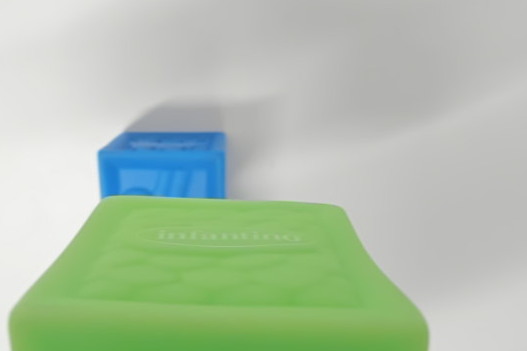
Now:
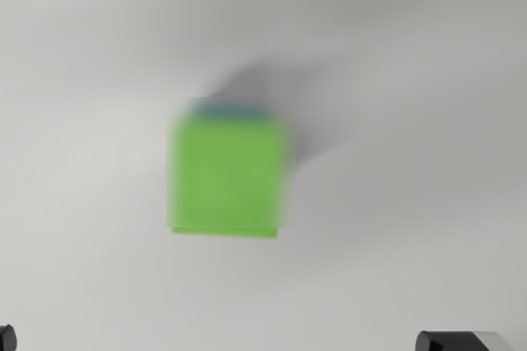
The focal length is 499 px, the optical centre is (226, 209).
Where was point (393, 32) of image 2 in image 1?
[381, 14]
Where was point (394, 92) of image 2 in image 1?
[388, 95]
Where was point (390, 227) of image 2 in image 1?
[393, 270]
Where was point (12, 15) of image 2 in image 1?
out of view
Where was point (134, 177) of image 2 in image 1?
[57, 224]
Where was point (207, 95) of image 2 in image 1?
[140, 113]
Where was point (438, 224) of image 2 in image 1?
[457, 263]
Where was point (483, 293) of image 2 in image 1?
[519, 346]
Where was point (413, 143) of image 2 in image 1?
[418, 161]
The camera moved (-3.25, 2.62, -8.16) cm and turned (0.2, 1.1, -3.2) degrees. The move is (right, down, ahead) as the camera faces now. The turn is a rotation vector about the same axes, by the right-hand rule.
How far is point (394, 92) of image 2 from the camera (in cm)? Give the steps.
In image 1: (388, 95)
Lens distortion: small
Without the rotation = (388, 95) rotated by (-0.2, -1.1, 3.2) degrees = (383, 106)
Shift in y = 106 - 92 = 14 px
Pixels from centre = 106 - 209 = -103 px
Depth = (focal length · move down - pixels from centre · move ahead) / shift = (499 · 2.62 - (-103) · (-8.16)) / 14 = (1307.38 - 840.48) / 14 = 466.9 / 14 = 33.4 cm
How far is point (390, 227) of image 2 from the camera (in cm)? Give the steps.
In image 1: (393, 270)
Lens distortion: small
Without the rotation = (393, 270) rotated by (-0.2, -1.1, 3.2) degrees = (379, 280)
Shift in y = 280 - 227 = 53 px
Pixels from centre = 280 - 209 = 71 px
Depth = (focal length · move down - pixels from centre · move ahead) / shift = (499 · 2.62 - 71 · (-8.16)) / 53 = (1307.38 - (-579.36)) / 53 = 1886.74 / 53 = 35.6 cm
